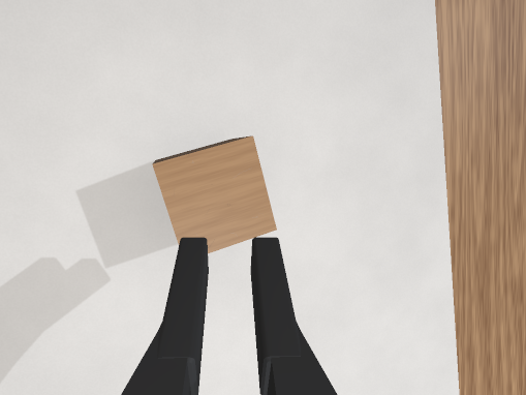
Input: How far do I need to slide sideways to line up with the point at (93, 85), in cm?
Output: left 5.2 centimeters
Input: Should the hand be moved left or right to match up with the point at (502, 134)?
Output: right
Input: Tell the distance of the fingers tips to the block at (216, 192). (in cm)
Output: 2.6 centimeters
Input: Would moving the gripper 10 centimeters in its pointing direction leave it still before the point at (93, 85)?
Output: no
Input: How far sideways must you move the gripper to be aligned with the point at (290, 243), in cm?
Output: right 2.9 centimeters
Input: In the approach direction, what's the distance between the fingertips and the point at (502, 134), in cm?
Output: 9.6 centimeters
